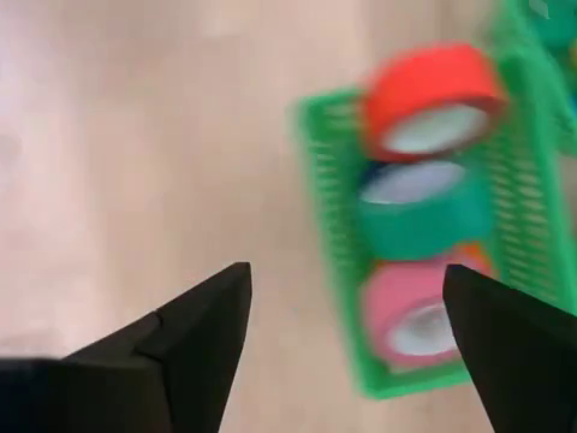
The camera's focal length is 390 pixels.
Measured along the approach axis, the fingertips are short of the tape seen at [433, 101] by 0.068 m.
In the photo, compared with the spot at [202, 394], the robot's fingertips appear higher.
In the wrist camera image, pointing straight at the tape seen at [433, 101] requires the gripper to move up.
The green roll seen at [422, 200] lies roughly 0.080 m from the fingertips.
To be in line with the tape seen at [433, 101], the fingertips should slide 0.037 m right.
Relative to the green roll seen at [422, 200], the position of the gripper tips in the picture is lower.
